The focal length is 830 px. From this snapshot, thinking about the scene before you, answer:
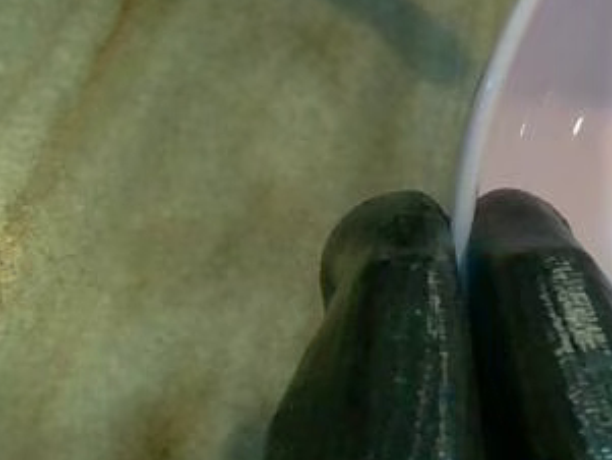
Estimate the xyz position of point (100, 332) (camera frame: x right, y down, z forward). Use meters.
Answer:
(-0.033, 0.017, 0.143)

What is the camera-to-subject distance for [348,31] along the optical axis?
0.176m

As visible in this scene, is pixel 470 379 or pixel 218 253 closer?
pixel 470 379

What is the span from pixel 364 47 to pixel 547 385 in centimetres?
12.5

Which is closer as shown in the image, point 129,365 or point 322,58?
point 129,365

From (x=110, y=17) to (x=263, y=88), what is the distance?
1.23 inches

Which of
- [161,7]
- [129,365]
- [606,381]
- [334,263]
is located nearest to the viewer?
[606,381]

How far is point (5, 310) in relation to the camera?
13.9 cm

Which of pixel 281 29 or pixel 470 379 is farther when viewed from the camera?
pixel 281 29

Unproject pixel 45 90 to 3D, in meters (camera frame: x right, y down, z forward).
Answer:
(-0.045, -0.025, 0.152)

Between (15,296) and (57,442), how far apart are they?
0.024 m

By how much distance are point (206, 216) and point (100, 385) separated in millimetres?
34

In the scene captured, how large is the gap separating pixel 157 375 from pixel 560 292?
0.091 metres

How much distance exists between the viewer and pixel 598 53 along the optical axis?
11.5 centimetres

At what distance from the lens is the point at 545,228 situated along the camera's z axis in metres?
0.080

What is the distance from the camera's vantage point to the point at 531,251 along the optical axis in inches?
2.88

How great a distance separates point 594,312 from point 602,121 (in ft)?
0.211

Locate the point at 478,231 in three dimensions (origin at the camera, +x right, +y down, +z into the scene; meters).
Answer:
(0.018, 0.000, 0.083)

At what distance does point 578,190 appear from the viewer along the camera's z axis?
0.121m

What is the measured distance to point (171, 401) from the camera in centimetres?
14.3

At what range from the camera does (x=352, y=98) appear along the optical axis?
171mm

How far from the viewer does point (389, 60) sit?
17.7 centimetres

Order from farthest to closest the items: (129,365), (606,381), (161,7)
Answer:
(161,7), (129,365), (606,381)
